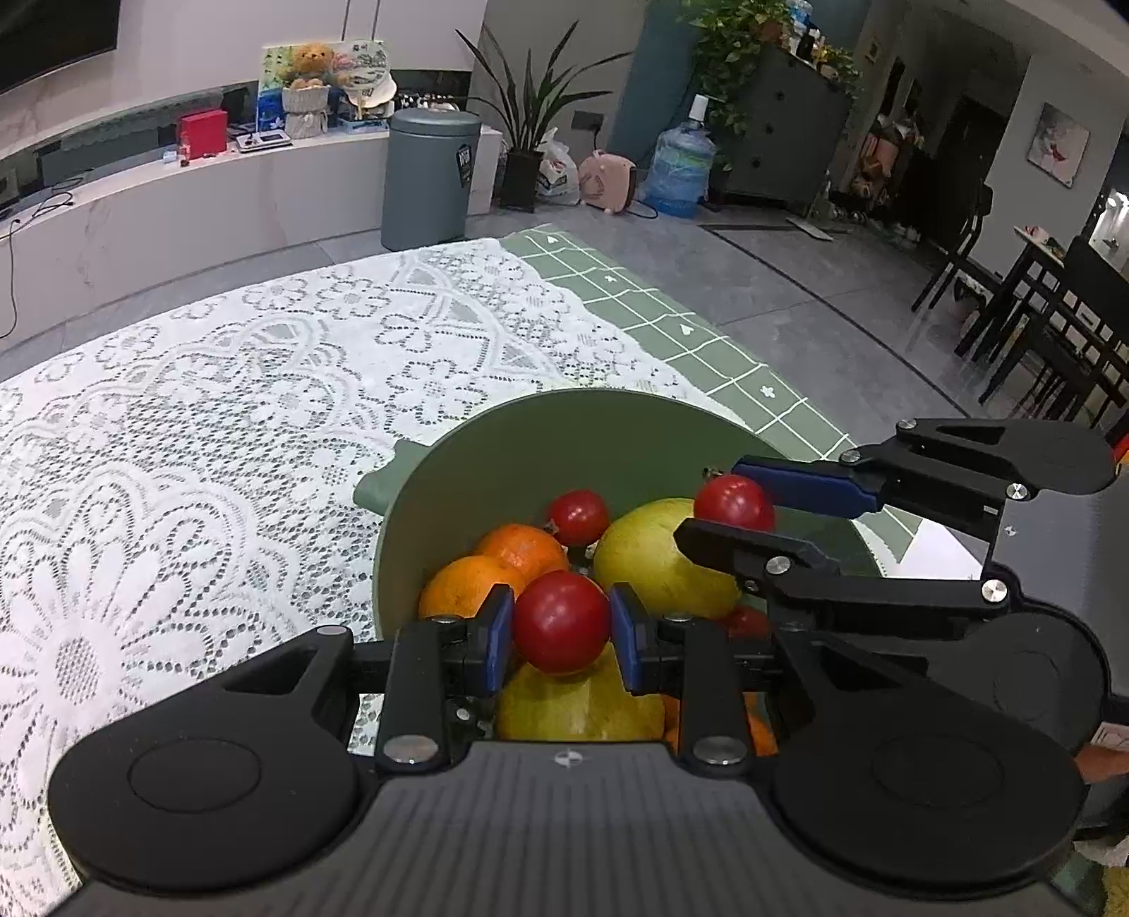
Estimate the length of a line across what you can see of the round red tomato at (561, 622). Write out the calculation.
Physical span ~ 3.0 cm
Edge pixels: (559, 571), (563, 674)
Span in the image = sqrt((563 - 559)**2 + (674 - 571)**2) = 103 px
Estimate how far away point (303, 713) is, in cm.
6.3
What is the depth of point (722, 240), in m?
2.042
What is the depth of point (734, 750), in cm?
6.0
